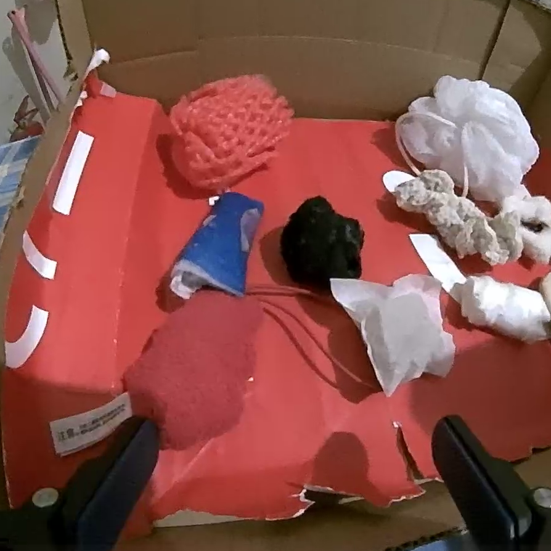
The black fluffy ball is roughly 3.8 cm across.
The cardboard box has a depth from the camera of 16.6 cm.
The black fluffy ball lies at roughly 16.1 cm from the camera.
